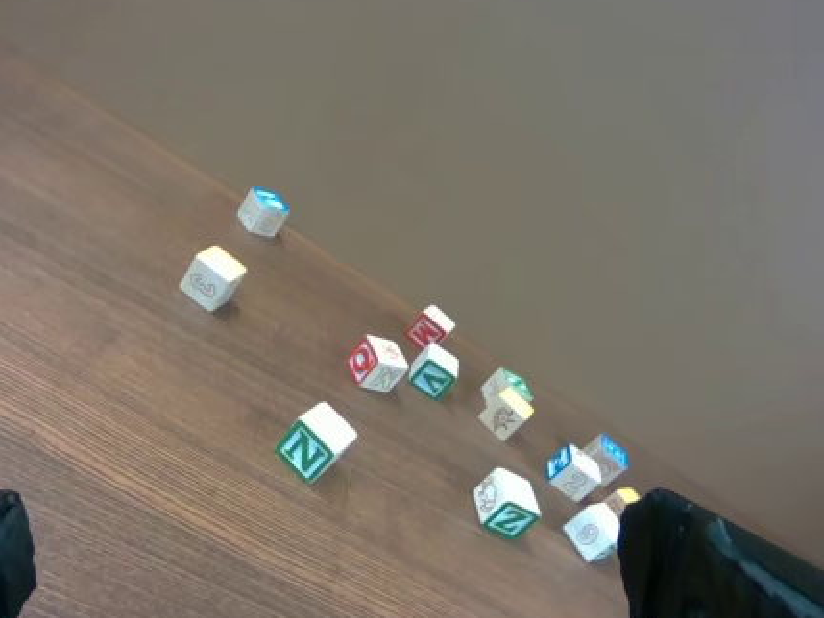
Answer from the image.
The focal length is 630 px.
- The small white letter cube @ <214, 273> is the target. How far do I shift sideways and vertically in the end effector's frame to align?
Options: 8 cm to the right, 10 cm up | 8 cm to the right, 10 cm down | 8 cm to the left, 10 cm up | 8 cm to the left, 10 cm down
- 8 cm to the left, 10 cm down
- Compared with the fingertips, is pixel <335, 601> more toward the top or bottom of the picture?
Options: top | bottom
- bottom
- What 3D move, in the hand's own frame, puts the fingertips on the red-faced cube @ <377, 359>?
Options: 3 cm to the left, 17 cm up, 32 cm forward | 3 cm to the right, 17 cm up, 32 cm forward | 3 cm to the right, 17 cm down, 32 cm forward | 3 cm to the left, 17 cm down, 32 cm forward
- 3 cm to the right, 17 cm down, 32 cm forward
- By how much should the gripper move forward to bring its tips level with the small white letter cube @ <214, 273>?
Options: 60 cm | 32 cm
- 32 cm
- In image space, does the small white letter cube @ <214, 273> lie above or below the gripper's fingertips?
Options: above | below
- above
